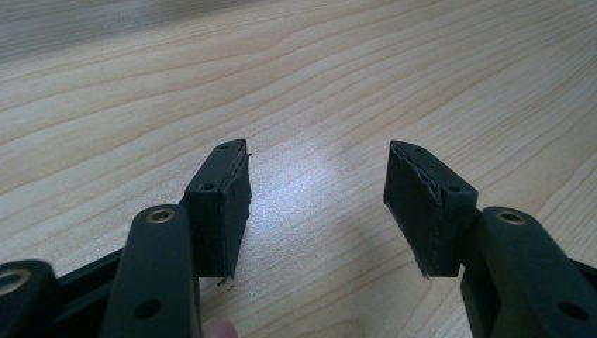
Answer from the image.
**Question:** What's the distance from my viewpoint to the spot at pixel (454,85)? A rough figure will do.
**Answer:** around 169 millimeters

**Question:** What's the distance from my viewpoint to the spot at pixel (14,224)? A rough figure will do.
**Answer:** around 95 millimeters

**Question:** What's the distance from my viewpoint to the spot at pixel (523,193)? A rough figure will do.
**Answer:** around 143 millimeters

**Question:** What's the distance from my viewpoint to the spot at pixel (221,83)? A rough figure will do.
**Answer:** around 137 millimeters

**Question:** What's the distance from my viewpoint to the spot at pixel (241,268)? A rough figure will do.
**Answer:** around 103 millimeters

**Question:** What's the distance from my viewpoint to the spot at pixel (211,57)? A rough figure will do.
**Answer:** around 143 millimeters

